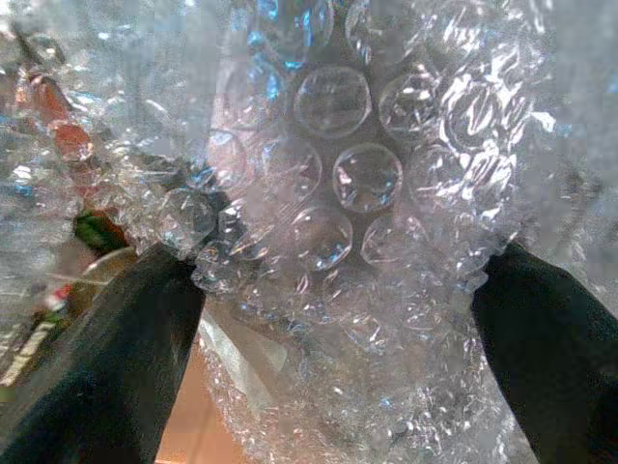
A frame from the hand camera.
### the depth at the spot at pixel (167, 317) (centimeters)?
7.4 centimetres.

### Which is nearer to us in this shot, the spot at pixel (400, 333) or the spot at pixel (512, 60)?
The spot at pixel (512, 60).

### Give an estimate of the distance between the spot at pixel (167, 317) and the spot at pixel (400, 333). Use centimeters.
5.7 centimetres.

